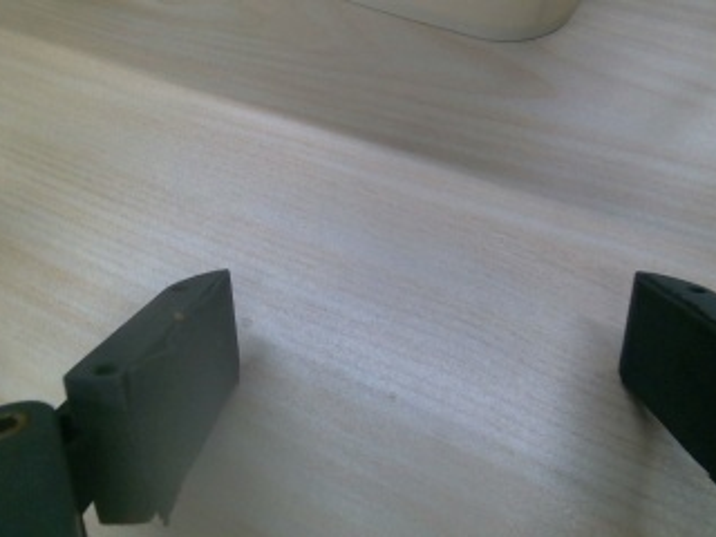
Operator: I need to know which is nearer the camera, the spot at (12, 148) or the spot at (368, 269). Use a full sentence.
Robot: Of the spot at (12, 148) and the spot at (368, 269), nearest the camera position is the spot at (368, 269).
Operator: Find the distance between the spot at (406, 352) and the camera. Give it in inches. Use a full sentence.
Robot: In this image, the depth of the spot at (406, 352) is roughly 4.4in.
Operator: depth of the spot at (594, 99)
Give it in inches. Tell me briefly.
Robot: The camera is separated from the spot at (594, 99) by 5.8in.
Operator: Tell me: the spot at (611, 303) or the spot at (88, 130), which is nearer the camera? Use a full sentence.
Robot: For the spot at (611, 303) versus the spot at (88, 130), closer to the camera is the spot at (611, 303).
